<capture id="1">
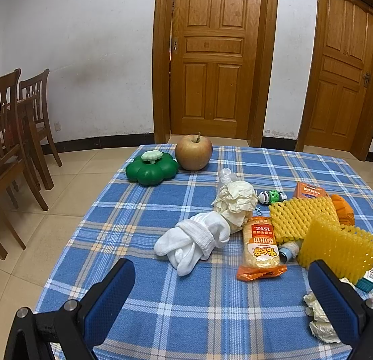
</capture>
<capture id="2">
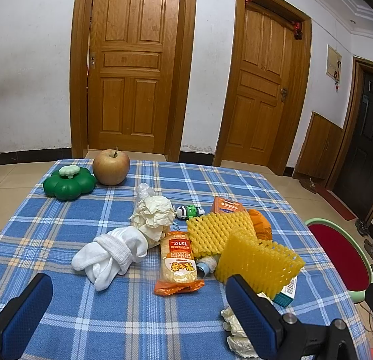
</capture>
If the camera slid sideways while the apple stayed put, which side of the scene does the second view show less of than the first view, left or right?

Left.

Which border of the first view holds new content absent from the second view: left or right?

Left.

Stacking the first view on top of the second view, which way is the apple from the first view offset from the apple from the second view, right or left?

Right.

